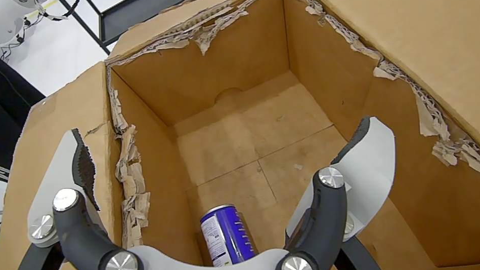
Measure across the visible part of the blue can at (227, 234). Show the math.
Real size ~ 4.4 cm
Edges: (206, 243), (245, 228)
Apparent size = sqrt((245 - 206)**2 + (243 - 228)**2) = 42 px
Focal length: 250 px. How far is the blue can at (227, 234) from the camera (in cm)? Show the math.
Depth = focal length * real size / apparent size = 250 * 4.4 / 42 = 26.2 cm
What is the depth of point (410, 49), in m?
0.160
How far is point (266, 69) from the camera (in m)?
0.360
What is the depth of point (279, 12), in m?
0.288
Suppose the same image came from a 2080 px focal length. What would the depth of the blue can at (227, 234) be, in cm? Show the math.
Depth = focal length * real size / apparent size = 2080 * 4.4 / 42 = 217.9 cm
